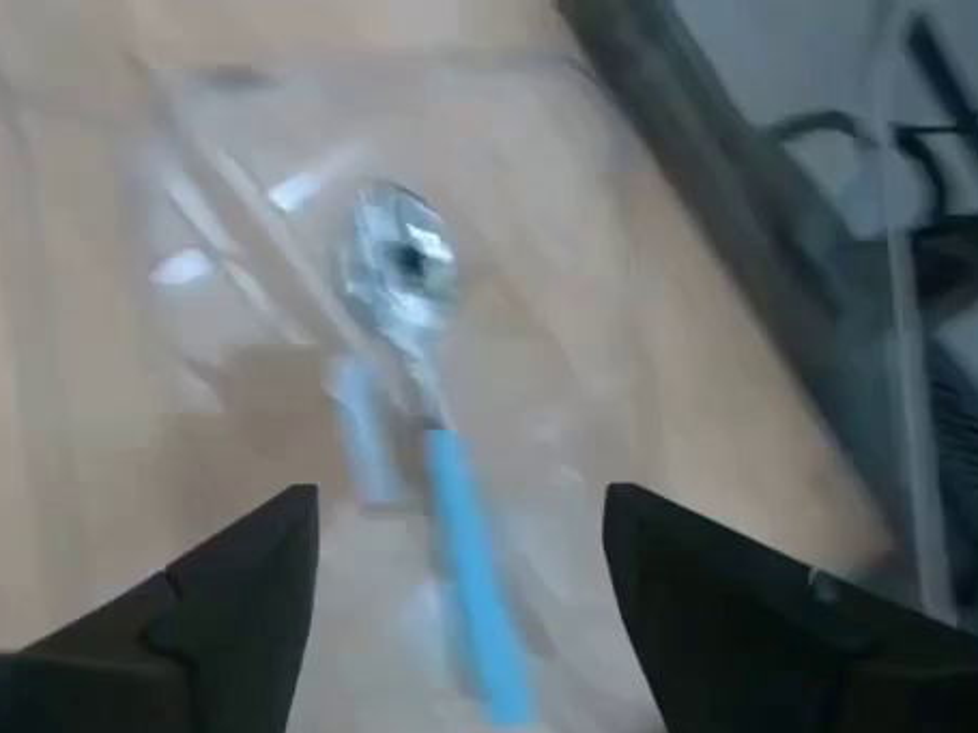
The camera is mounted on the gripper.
**Question:** What is the distance that the fingertips are from the blue-handled spoon at (x=433, y=450)? Roughly is fine.
**Answer:** 92 mm

